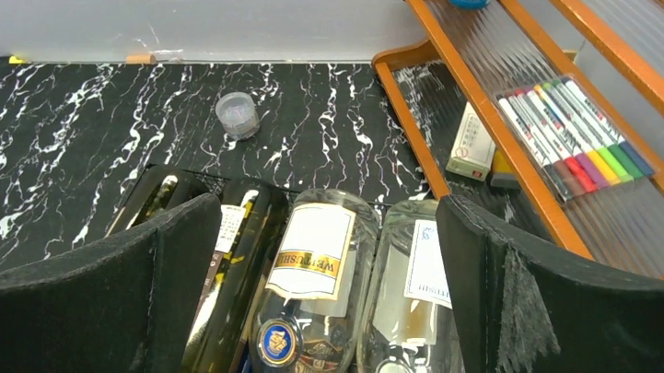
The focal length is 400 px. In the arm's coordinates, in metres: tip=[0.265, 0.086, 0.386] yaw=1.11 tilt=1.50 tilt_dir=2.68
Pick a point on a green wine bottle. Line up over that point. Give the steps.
Green wine bottle: pixel (255, 206)
Where the gripper would land: (363, 334)
Offset right in the picture: about -0.100 m
Offset up in the picture: about 0.117 m
Picture right, in the arm's axes = (cos(yaw), sin(yaw)) = (cos(1.11), sin(1.11)) = (0.445, 0.896)
Picture up, in the arm's axes = (-sin(yaw), cos(yaw)) = (-0.896, 0.445)
Move = offset right * picture right + offset up * picture up = -0.100 * (0.445, 0.896) + 0.117 * (-0.896, 0.445) = (-0.149, -0.038) m
New position = tip + move = (0.265, 0.086) + (-0.149, -0.038) = (0.116, 0.048) m
Distance to move = sqrt((-0.149)^2 + (-0.038)^2) = 0.154 m
Lined up already (within 0.02 m)? 0.154 >= 0.02, so no
